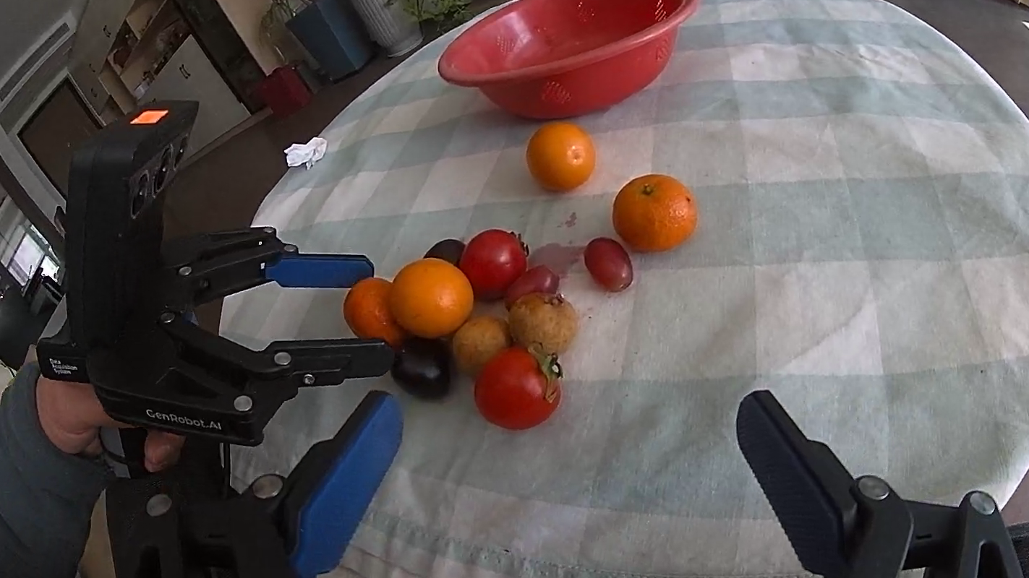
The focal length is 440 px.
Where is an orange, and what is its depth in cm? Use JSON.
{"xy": [656, 209], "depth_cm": 18.5}
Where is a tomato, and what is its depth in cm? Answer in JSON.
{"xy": [519, 385], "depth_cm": 15.5}
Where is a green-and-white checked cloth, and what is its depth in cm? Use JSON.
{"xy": [881, 264], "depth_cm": 16.0}
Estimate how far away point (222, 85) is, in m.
2.460
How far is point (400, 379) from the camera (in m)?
0.182
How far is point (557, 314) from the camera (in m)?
0.176
